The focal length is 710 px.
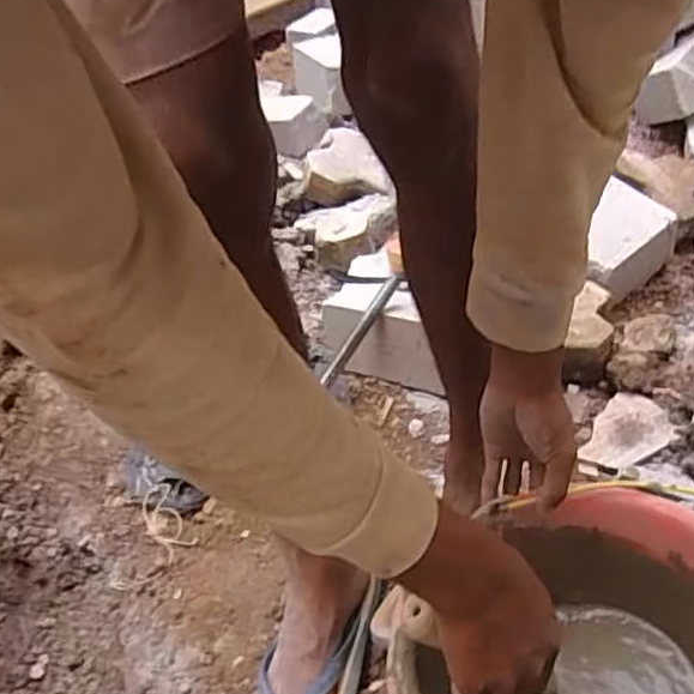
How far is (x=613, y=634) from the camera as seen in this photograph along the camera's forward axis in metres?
0.586

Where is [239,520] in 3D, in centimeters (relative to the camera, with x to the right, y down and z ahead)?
(-13.3, 22.5, 90.9)

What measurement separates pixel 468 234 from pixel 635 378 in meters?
0.559

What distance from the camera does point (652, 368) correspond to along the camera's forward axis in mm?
987

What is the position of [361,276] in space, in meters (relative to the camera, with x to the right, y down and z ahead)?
(0.031, -0.109, 1.208)

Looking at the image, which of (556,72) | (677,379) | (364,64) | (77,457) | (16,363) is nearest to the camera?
(556,72)

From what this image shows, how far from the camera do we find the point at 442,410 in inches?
37.71

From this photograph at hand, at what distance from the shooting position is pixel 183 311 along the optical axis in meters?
0.302

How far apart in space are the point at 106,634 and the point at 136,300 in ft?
2.545

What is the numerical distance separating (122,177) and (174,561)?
2.327 feet

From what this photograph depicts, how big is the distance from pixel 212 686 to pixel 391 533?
49.4 cm

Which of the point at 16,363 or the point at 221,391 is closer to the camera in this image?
the point at 221,391

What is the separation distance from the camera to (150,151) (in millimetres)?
308

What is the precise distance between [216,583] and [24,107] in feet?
2.248

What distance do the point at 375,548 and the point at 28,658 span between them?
0.848 meters

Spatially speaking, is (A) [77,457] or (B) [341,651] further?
(A) [77,457]

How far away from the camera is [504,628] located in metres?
0.413

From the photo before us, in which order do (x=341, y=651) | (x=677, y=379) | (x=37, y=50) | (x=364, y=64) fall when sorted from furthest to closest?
(x=677, y=379) > (x=341, y=651) > (x=364, y=64) > (x=37, y=50)

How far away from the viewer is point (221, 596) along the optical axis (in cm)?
81.8

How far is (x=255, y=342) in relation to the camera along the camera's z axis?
327 millimetres

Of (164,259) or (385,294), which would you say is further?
(385,294)

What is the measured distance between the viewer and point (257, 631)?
775 mm

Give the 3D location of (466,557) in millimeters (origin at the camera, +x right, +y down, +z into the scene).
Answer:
(68, 121, 385)
